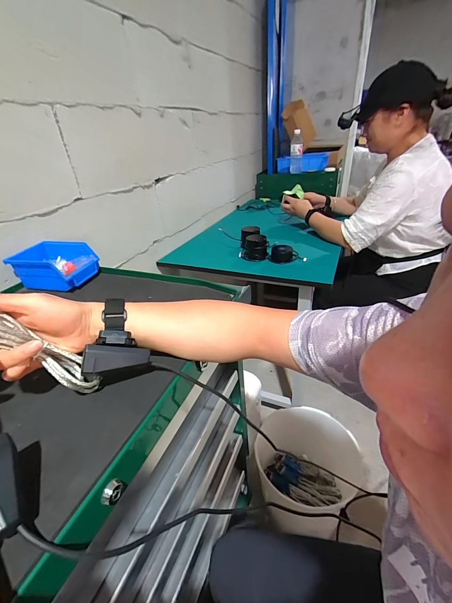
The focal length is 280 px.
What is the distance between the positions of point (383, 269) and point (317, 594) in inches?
39.32

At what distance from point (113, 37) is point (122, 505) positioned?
45.95 inches

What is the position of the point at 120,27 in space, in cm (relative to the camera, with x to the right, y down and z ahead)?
(-30.4, -79.1, 80.4)

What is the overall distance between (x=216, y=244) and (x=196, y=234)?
0.459ft

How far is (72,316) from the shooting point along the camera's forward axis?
1.012ft

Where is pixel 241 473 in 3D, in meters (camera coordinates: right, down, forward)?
(0.041, 0.466, 0.755)

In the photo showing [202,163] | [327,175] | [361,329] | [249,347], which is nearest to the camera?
[361,329]

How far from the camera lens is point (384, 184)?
0.874 metres

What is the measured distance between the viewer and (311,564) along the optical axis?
0.426 metres

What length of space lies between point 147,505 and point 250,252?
735mm

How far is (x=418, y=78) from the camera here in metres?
0.811

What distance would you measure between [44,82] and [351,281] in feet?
4.365

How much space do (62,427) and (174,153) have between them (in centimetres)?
109.9

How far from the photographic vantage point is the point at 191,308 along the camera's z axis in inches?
14.49

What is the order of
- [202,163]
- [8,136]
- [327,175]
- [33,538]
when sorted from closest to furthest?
1. [33,538]
2. [8,136]
3. [202,163]
4. [327,175]

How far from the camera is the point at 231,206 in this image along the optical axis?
1.508 m

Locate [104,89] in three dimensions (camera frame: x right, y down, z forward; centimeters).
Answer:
(-45.5, -79.2, 104.0)

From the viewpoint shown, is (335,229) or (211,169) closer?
(335,229)

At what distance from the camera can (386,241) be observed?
1.014 meters

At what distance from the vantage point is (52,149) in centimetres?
64.4

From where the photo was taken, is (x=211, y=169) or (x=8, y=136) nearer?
(x=8, y=136)

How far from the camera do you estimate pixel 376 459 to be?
3.513 feet

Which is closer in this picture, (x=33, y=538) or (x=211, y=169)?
(x=33, y=538)
